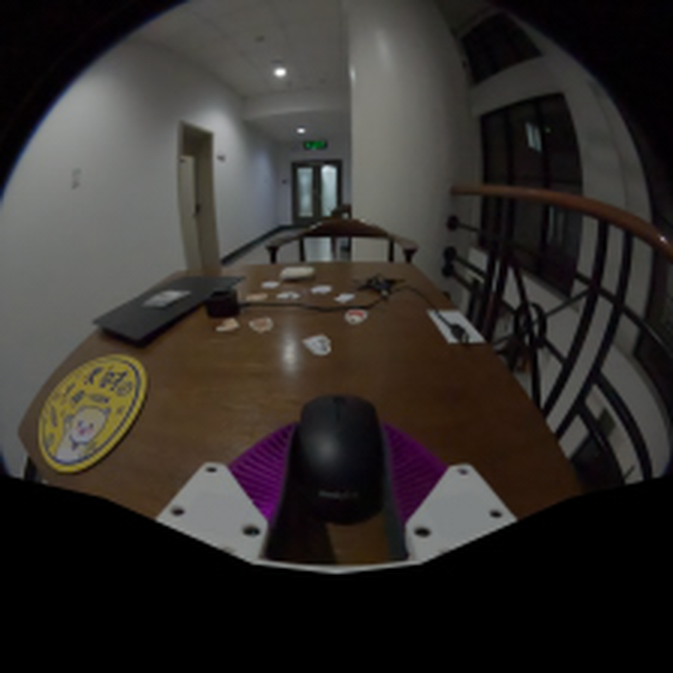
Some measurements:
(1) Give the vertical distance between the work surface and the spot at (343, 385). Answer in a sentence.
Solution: Relative to the work surface, the height of the spot at (343, 385) is 0.000 m.
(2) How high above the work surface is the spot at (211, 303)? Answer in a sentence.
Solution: The spot at (211, 303) is 0.025 m above the work surface.
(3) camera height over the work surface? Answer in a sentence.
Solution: The lens's height over the work surface is 0.171 m.
